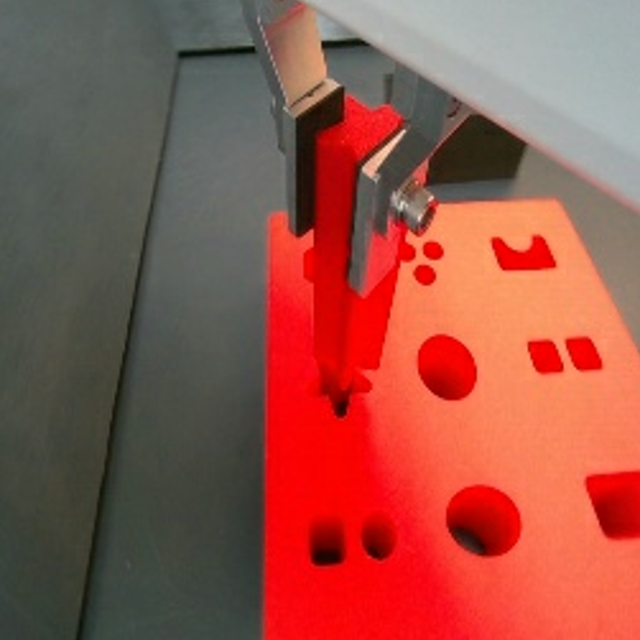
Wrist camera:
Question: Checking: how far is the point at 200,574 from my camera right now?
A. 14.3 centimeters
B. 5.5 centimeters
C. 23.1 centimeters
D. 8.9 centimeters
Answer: C

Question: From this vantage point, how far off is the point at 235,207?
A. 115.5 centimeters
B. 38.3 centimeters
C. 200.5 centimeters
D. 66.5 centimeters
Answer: B

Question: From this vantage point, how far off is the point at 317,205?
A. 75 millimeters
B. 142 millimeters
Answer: B

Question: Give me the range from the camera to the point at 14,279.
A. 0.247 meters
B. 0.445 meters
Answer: A

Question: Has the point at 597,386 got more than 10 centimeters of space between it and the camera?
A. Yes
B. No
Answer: A

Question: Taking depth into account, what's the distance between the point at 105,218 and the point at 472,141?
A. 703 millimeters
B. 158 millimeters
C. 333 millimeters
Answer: C

